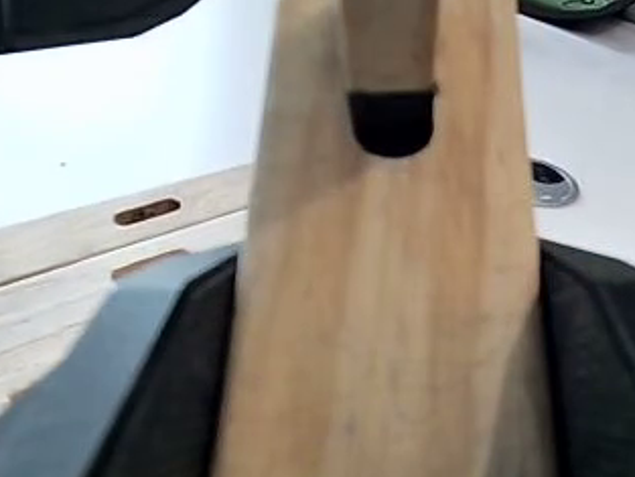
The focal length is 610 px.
The point at (483, 212) is it farther from camera than the point at (147, 159)? True or false?
False
Depth estimate for the point at (494, 25), please.
93mm
Does the point at (425, 262) lie beyond 100mm of the camera? True or false?
False
How far is it from the point at (483, 212) over to the point at (297, 258)?
25mm
Is the distance from the camera to the point at (102, 126) greater than the distance to the point at (297, 258)? True or false?
True
Checking: how far is the point at (508, 471) from my camera right now?
71mm
